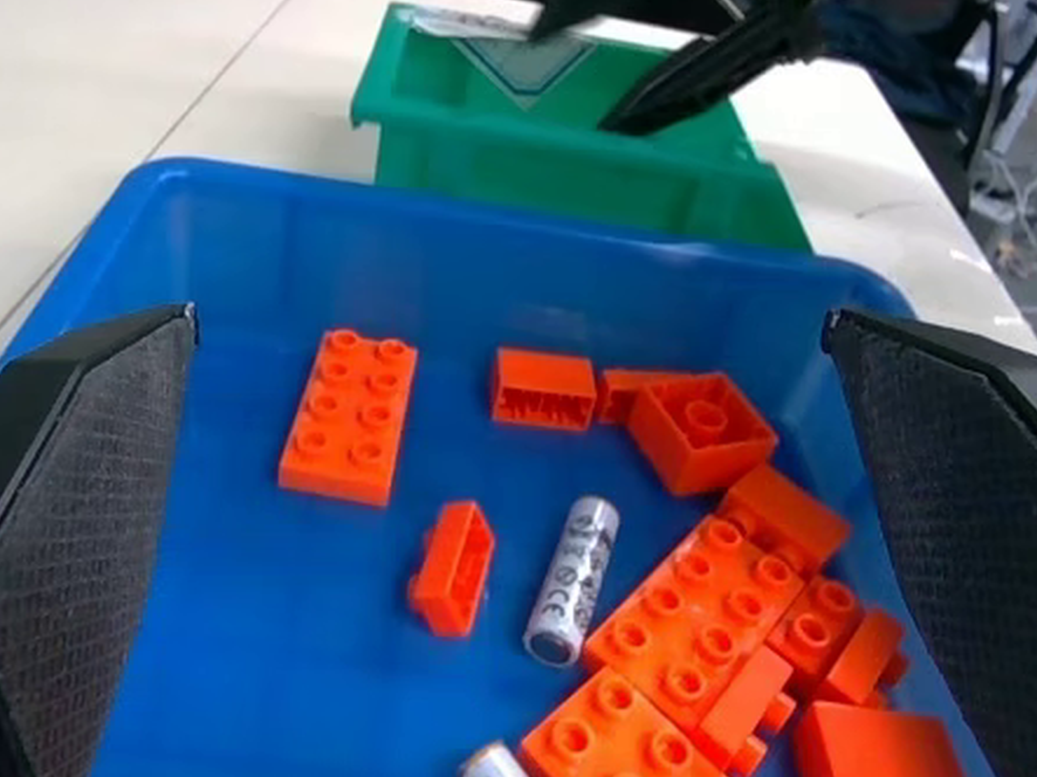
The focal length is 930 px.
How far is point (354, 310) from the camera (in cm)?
29.8
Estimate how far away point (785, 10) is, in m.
0.32
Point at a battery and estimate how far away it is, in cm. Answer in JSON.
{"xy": [560, 619], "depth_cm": 21.9}
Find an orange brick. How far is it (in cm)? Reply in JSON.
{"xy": [347, 427], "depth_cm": 26.4}
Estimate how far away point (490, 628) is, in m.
0.23
